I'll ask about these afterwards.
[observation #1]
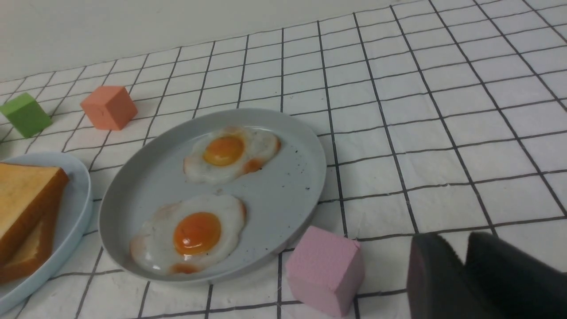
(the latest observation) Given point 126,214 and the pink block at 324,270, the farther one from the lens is point 126,214.
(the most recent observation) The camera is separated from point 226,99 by 0.45 m.
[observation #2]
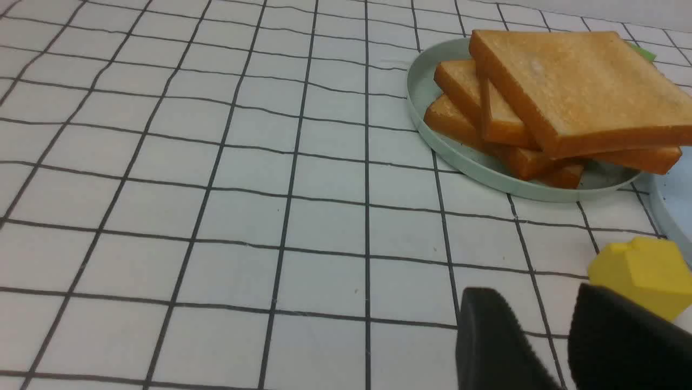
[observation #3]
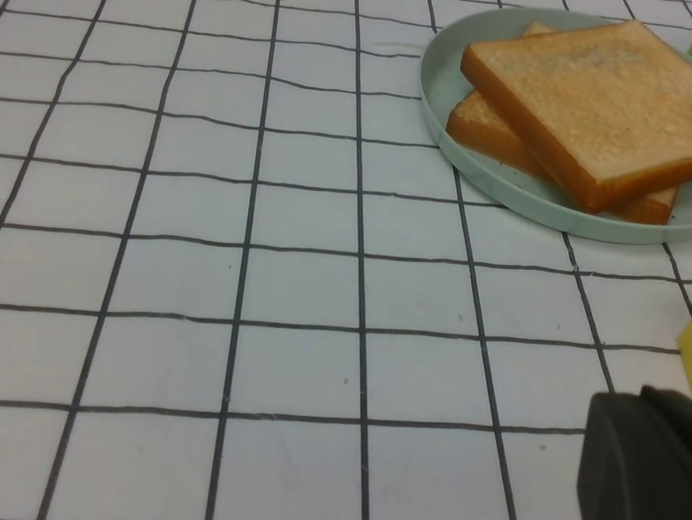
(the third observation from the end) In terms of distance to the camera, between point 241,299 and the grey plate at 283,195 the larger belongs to the grey plate at 283,195.
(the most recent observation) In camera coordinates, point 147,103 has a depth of 0.35 m.
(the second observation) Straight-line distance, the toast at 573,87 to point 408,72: 0.12 m.
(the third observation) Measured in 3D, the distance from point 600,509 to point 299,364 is 0.16 m.
